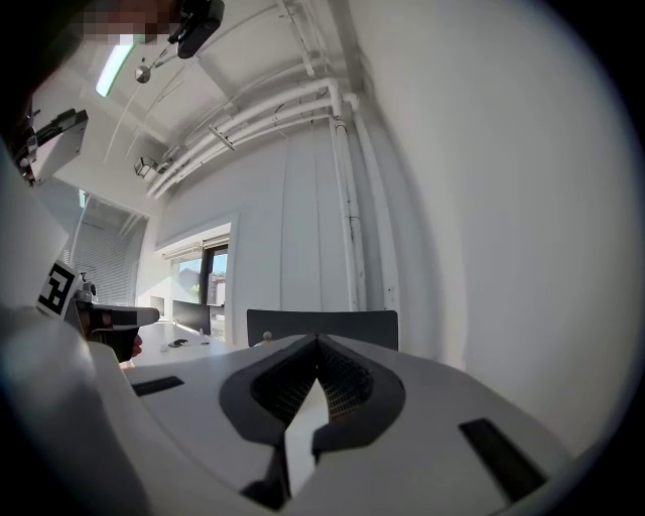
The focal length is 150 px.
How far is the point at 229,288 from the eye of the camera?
1.171 metres

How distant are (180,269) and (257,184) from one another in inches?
72.52

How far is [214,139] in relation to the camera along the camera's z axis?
1281mm

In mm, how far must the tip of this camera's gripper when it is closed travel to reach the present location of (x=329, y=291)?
871

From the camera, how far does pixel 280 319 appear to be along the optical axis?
73.9cm

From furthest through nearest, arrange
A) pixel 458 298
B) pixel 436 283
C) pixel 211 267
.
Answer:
1. pixel 211 267
2. pixel 436 283
3. pixel 458 298

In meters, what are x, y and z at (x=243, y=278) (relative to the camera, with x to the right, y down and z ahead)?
(-0.630, 0.155, 1.173)

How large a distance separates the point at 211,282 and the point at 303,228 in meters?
1.462

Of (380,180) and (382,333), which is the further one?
(380,180)

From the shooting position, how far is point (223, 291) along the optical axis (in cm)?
157.9

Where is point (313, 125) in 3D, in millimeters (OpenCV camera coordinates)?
(-65, -1433, 1315)

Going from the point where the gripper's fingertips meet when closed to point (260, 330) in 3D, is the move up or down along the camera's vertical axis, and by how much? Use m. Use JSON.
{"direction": "down", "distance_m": 0.339}

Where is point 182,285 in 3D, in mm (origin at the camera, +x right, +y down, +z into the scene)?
(-2027, 384, 1793)

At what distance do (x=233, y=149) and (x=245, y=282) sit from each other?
1.557m

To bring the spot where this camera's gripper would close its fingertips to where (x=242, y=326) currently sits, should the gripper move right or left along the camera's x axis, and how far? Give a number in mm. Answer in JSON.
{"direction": "left", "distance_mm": 617}

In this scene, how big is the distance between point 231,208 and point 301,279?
3.561 feet

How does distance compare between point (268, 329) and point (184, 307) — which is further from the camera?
point (184, 307)

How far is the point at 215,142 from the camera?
1338 mm

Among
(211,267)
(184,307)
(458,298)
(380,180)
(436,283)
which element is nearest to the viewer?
(458,298)

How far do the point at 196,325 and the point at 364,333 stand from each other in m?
1.305

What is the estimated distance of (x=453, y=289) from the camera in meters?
0.574

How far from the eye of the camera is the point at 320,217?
1077mm

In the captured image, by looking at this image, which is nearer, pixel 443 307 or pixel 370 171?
pixel 443 307

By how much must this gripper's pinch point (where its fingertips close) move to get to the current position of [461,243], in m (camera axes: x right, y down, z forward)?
(0.593, -0.121, 0.392)

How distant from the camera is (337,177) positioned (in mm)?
1012

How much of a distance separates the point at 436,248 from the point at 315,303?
0.792 metres

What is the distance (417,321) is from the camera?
2.545ft
